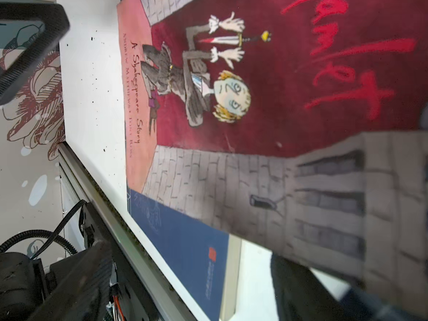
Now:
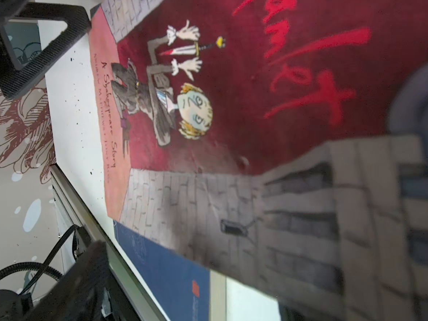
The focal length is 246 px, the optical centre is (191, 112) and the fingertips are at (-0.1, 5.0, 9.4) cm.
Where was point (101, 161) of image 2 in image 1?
[122, 137]
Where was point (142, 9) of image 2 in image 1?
out of view
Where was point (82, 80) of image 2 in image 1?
[103, 60]
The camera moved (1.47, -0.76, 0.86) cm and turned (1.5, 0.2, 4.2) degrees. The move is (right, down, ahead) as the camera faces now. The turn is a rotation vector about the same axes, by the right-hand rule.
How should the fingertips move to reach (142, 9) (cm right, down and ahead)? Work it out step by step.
Same point in image 1: out of view, so can't triangulate
Estimated depth ≈ 12.0 cm
Right of the camera ≈ -2.4 cm
Down from the camera ≈ -4.7 cm
From the fingertips = (right, down, depth) - fingertips = (-2.4, -4.7, 12.0) - (-0.1, 5.0, 9.4) = (-2.3, -9.7, 2.6) cm
If I closed now, would that point be between the fingertips? no
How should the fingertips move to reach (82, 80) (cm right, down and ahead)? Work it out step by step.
Same point in image 1: (103, 60)
Lens distortion: small
Corrected for the turn = (103, 60) rotated by (-1.5, -0.2, -4.2) degrees = (99, 73)
Disparity in x = 99 - 82 = 17 px
Pixels from centre = 99 - 191 = -92 px
Depth = (focal length · move right - pixels from centre · move ahead) / disparity = (246 · 1.47 - (-92) · 0.86) / 17 = (361.62 - (-79.12)) / 17 = 440.74 / 17 = 25.9 cm
Right of the camera ≈ -11.5 cm
Down from the camera ≈ -3.1 cm
From the fingertips = (right, down, depth) - fingertips = (-11.5, -3.1, 25.9) - (-0.1, 5.0, 9.4) = (-11.4, -8.1, 16.5) cm
If I closed now, would that point be between the fingertips? no
